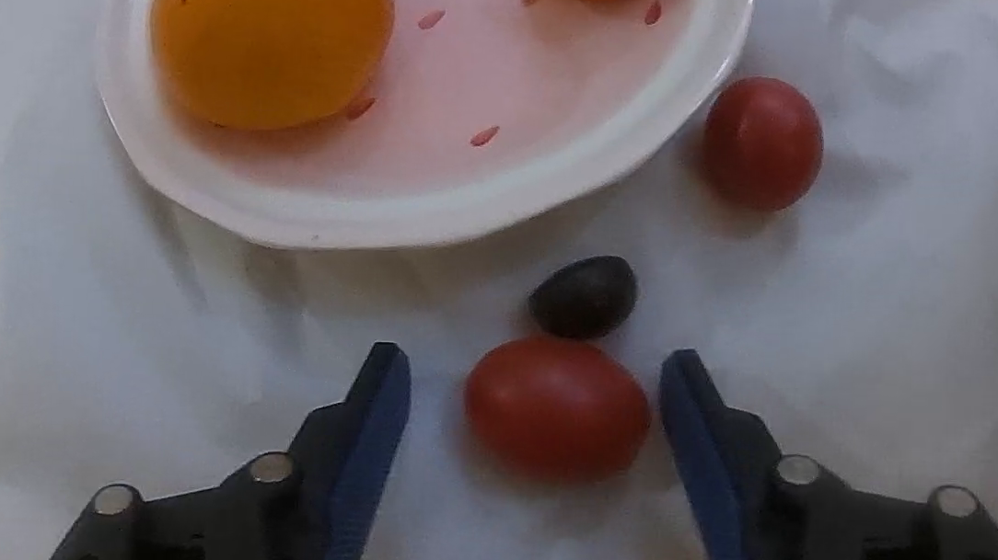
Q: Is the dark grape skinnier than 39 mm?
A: Yes
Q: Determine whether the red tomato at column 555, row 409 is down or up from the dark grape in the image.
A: Down
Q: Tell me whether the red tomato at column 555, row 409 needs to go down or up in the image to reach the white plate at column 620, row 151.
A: Up
